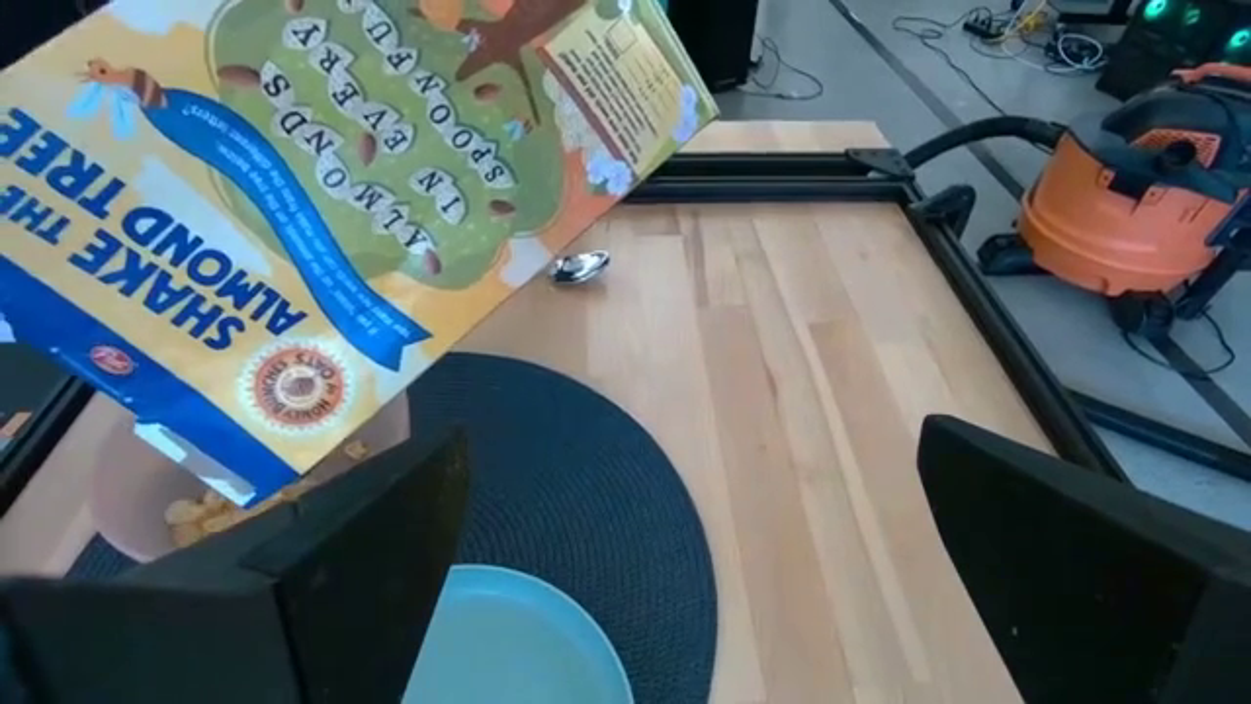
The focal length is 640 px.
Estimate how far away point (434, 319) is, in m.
0.314
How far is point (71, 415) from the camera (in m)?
0.473
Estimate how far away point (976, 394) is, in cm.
49.5
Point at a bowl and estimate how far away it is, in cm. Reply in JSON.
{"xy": [147, 487], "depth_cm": 41.3}
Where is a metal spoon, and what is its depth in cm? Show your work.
Pixel: (581, 268)
Endpoints: (549, 273), (609, 263)
Size in the image = √((609 − 549)² + (273 − 263)²) = 61 px
Actual size ≈ 5.6 cm
Depth = focal length × actual size / size in the image = 640 × 5.6 / 61 = 58.8 cm
